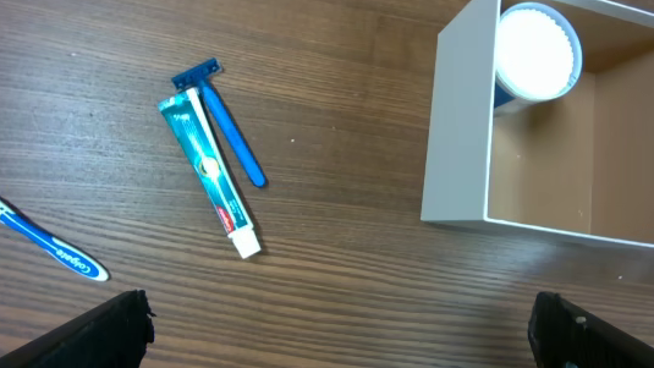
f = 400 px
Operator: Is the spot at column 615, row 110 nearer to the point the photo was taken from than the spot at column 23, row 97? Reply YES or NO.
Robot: NO
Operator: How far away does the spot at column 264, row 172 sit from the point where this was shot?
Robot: ~337 mm
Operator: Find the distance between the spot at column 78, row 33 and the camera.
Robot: ~323 mm
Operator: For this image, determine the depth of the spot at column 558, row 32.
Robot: ~308 mm
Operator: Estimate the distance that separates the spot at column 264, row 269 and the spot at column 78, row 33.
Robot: ~244 mm
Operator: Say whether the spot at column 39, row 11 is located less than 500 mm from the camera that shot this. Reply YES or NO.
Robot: YES
